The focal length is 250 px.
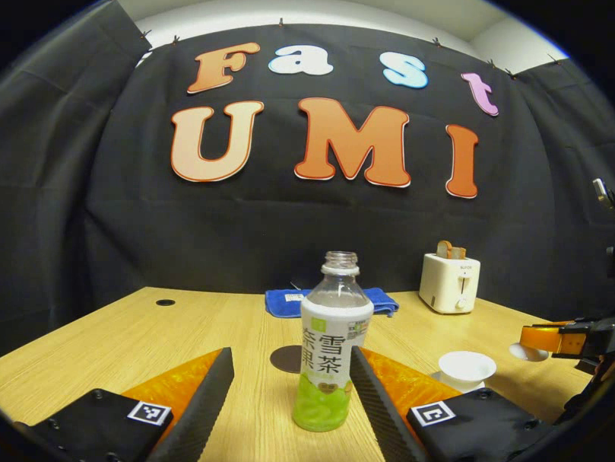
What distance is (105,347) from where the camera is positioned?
0.828 ft

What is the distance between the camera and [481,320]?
462 mm

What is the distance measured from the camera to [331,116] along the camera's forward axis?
66.4 centimetres

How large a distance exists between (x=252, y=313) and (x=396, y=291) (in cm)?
46.1

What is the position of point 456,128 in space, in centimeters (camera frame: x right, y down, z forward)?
(55.4, -43.9, 70.1)

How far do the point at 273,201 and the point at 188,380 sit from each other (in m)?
0.613

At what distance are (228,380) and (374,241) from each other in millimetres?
643

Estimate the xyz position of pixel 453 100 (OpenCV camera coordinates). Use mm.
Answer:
(577, -590, 689)

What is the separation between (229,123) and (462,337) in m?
0.878

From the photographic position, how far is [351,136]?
2.213 ft

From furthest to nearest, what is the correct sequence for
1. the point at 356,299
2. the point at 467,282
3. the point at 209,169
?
the point at 209,169
the point at 467,282
the point at 356,299

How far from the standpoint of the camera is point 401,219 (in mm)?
713

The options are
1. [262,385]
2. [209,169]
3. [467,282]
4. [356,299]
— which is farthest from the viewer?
[209,169]

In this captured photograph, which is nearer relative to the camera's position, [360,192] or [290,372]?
[290,372]

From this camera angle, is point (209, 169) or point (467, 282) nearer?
point (467, 282)

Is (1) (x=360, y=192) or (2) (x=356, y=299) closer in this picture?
(2) (x=356, y=299)

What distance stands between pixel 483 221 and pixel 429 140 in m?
0.386

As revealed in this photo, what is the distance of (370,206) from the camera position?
2.290ft

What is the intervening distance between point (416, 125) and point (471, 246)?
0.516m

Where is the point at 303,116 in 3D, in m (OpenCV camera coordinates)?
(-0.006, -0.394, 0.665)

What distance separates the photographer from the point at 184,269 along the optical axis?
651 mm

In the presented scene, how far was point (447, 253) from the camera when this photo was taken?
0.585 metres

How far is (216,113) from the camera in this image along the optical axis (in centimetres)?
64.8
